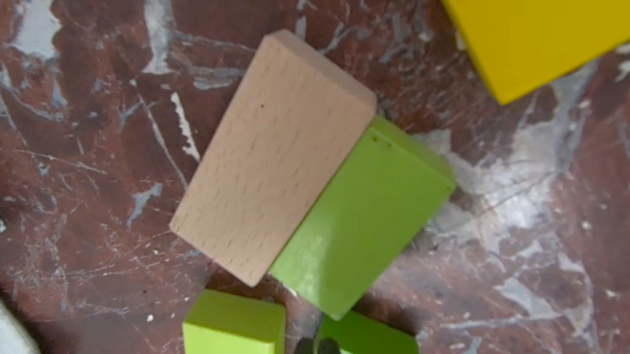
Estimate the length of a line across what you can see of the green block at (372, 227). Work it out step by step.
Real size ≈ 2.4 cm
Opposite edges: (322, 192), (403, 249)
Size in pixels = √((403 - 322)² + (249 - 192)²) = 99 px
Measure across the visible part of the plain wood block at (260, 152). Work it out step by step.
Real size ≈ 2.9 cm
Opposite edges: (219, 124), (320, 193)
Size in pixels = √((320 - 219)² + (193 - 124)²) = 122 px
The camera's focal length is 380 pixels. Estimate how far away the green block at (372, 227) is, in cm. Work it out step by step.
Depth = focal length × real size / size in pixels = 380 × 2.4 / 99 = 9.2 cm
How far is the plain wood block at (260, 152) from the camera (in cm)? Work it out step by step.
Depth = focal length × real size / size in pixels = 380 × 2.9 / 122 = 9.0 cm
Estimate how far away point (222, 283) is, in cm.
12.7
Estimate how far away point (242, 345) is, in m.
0.113
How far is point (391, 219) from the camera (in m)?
0.091
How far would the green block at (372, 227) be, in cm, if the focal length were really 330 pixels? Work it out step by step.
Depth = focal length × real size / size in pixels = 330 × 2.4 / 99 = 8.0 cm
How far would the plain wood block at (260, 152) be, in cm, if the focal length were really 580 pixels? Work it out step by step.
Depth = focal length × real size / size in pixels = 580 × 2.9 / 122 = 13.8 cm
